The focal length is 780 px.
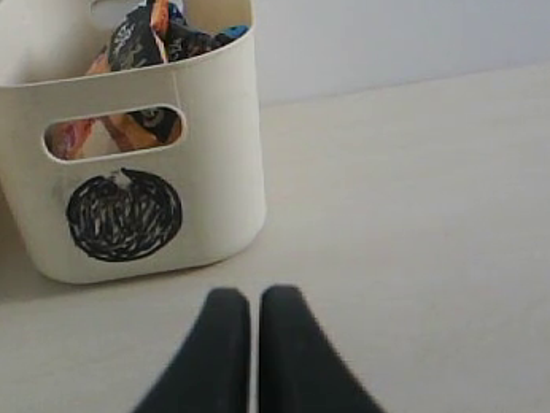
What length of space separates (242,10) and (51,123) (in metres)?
0.17

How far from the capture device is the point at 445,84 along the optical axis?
0.68 meters

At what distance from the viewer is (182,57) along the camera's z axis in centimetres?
52.5

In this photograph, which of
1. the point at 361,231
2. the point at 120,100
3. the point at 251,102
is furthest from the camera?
the point at 361,231

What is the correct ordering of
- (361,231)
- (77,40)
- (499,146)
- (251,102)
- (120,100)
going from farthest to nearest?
(77,40), (499,146), (361,231), (251,102), (120,100)

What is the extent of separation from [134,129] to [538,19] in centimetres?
38.4

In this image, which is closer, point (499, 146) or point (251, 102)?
point (251, 102)

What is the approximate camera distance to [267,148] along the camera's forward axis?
2.033ft

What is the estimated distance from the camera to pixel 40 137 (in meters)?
0.43

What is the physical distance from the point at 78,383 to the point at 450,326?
0.20 meters

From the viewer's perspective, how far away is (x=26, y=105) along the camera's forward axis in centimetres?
41.7

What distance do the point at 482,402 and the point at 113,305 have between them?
0.714ft

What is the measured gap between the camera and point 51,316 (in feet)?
1.55

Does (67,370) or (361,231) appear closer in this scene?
(67,370)

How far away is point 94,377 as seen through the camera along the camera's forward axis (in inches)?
16.72

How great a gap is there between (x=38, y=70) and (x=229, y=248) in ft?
0.76

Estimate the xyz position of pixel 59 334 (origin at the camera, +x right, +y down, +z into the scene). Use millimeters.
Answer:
(-124, 73, 459)

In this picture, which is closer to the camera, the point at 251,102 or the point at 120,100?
the point at 120,100

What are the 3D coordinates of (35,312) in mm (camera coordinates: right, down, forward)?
(-144, 63, 479)

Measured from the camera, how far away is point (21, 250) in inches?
21.26

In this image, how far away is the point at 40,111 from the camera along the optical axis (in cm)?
41.9

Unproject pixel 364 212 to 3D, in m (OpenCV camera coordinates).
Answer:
(0.060, 0.003, 0.524)

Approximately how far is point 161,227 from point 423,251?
0.16 meters
